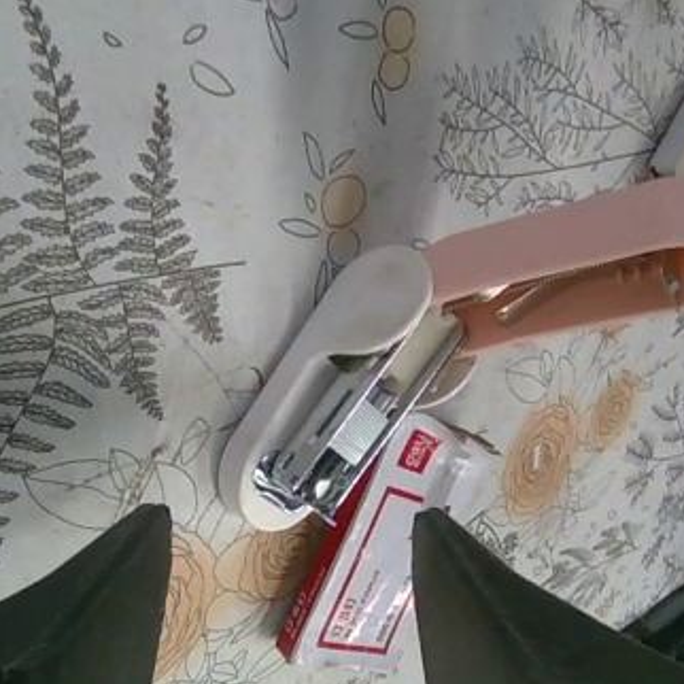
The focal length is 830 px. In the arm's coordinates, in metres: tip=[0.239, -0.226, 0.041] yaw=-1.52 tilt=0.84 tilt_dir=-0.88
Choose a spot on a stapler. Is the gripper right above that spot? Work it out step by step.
Stapler: pixel (402, 323)
Spot straight below the gripper: (187, 459)
Error right in the picture ≈ 0.034 m
Error up in the picture ≈ 0.028 m
Picture right, in the arm's axes = (cos(yaw), sin(yaw)) = (cos(-1.52), sin(-1.52)) = (0.051, -0.999)
Picture up, in the arm's axes = (-sin(yaw), cos(yaw)) = (0.999, 0.051)
Move = error right × picture right + error up × picture up = 0.034 × (0.051, -0.999) + 0.028 × (0.999, 0.051) = (0.030, -0.033) m
New position = tip + move = (0.239, -0.226) + (0.030, -0.033) = (0.269, -0.259) m
Distance to move = √(0.030² + (-0.033)²) = 0.045 m
Lined up (within 0.02 m)? 0.045 ≥ 0.02, so no
